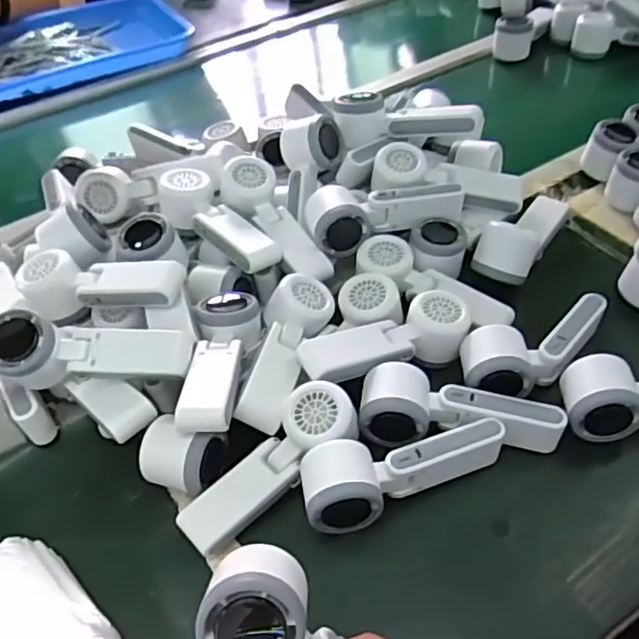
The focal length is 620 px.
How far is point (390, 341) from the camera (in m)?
0.537
